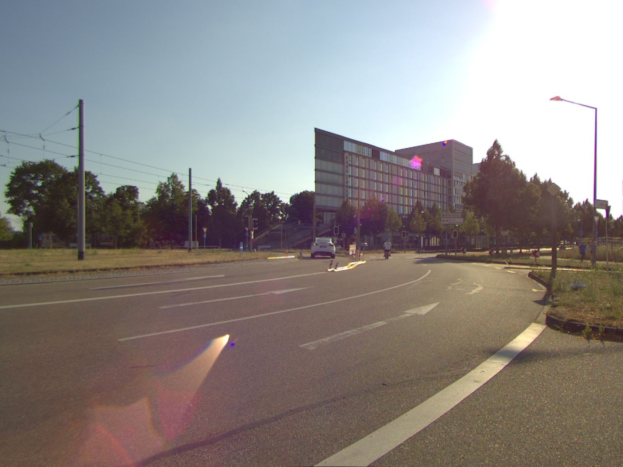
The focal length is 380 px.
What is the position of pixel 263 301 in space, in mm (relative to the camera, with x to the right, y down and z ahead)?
(-1055, 1452, 8608)

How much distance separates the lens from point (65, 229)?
3102 inches

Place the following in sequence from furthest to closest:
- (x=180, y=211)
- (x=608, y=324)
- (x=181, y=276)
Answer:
(x=180, y=211) → (x=181, y=276) → (x=608, y=324)

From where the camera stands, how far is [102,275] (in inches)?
530

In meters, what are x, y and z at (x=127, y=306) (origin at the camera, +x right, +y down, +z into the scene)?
(-3.76, 1.46, 8.16)

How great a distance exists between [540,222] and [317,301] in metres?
58.8

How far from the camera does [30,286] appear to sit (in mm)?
11100

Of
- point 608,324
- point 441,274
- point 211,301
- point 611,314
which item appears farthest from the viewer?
point 441,274

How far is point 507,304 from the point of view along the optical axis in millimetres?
8381

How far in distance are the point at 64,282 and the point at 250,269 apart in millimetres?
6497

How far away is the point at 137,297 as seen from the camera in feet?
30.1

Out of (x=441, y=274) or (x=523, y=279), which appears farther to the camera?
(x=441, y=274)

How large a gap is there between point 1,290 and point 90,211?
8046cm

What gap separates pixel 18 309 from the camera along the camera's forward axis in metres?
7.84

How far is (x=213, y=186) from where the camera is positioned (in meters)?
70.8

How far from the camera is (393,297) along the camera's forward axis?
9.18 metres

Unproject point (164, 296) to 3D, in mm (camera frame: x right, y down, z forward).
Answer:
(-3465, 1442, 9331)

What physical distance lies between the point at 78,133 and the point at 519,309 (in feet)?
78.1

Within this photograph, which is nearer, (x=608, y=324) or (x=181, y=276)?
(x=608, y=324)

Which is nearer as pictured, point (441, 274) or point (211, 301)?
point (211, 301)

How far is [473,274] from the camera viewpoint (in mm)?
15139

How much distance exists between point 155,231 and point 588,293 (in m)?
69.4

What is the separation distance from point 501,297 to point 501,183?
43.2 meters
